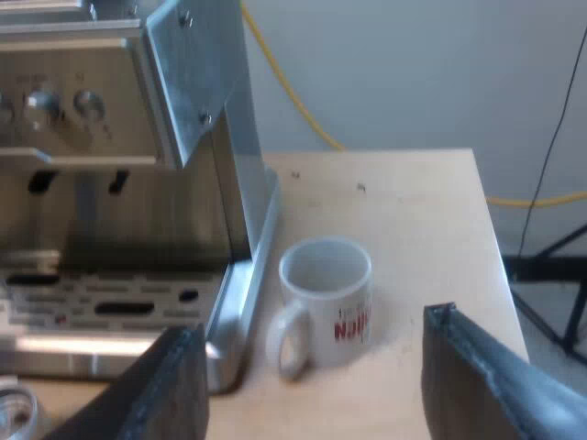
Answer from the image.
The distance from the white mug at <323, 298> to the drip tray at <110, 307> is 20.6 cm.
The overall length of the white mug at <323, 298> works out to 11.8 cm.
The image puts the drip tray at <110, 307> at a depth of 52.5 cm.
